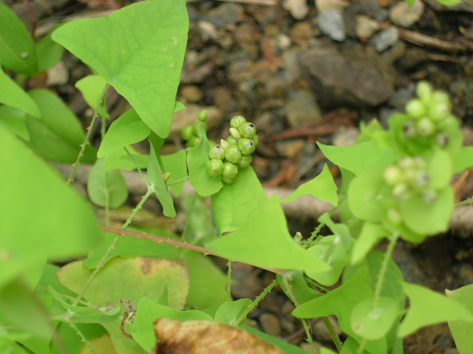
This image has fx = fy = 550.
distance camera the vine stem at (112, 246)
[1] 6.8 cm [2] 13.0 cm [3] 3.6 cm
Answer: 2
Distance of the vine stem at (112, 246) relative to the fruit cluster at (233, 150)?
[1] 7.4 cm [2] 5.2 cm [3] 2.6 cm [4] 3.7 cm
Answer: 4
